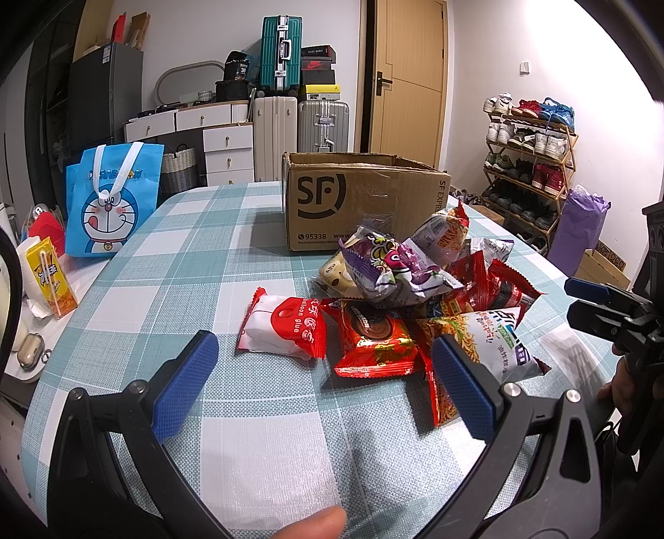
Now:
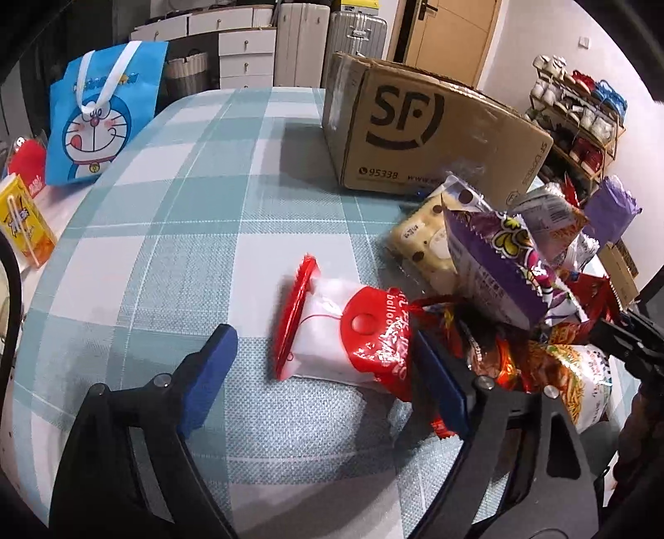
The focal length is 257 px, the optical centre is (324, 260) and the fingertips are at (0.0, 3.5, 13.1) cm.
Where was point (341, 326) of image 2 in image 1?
[272, 315]
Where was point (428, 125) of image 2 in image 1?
[337, 196]
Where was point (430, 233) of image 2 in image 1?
[343, 266]
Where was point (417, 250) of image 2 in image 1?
[334, 278]
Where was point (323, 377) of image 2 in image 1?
[268, 350]
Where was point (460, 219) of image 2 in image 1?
[349, 248]
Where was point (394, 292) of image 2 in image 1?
[311, 299]
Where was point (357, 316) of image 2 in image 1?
[283, 310]
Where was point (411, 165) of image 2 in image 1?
[334, 227]
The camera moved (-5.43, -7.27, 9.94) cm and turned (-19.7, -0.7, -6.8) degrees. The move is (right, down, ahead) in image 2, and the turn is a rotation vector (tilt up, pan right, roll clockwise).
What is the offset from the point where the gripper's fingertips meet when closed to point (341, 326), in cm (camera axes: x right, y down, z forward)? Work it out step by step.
Same point in image 1: (272, 315)
Lens distortion: small
Corrected for the turn = (272, 315) rotated by (19.7, 0.7, 6.8) degrees = (275, 219)
Disparity in y = 219 − 326 = -107 px
Pixels from centre = 219 − 260 = -41 px
Depth = (focal length × move down − pixels from centre × move ahead) ÷ disparity = (257 × (-7.27) − (-41) × 9.94) ÷ (-107) = (-1868.39 − (-407.54)) ÷ (-107) = -1460.85 ÷ (-107) = 13.7 cm
Right of the camera = (x − centre x) × depth ÷ focal length = (341 − 324) × 13.7 ÷ 257 = 0.9 cm
Down from the camera = (y − centre y) × depth ÷ focal length = (326 − 260) × 13.7 ÷ 257 = 3.5 cm
Offset = (right, down, depth) − fingertips = (0.9, 3.5, 13.7) − (0.0, 3.5, 13.1) = (0.9, 0.0, 0.6) cm
If I closed now, would that point be between the fingertips? yes
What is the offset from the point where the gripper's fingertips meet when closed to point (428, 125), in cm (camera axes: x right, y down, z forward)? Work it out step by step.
Same point in image 1: (337, 196)
Lens distortion: too large to triangulate
Depth ≈ 19.1 cm
Right of the camera ≈ 9.2 cm
Down from the camera ≈ -12.0 cm
Offset = (right, down, depth) − fingertips = (9.2, -12.0, 19.1) − (0.0, 3.5, 13.1) = (9.2, -15.5, 6.0) cm
If I closed now, would that point be between the fingertips? no
